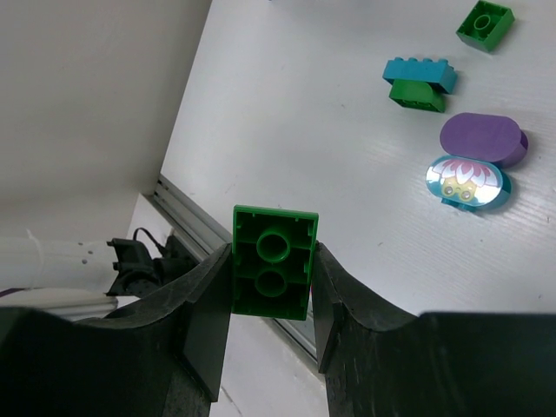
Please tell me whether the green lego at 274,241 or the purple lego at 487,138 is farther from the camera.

The purple lego.

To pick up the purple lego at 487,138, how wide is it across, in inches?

~1.5 in.

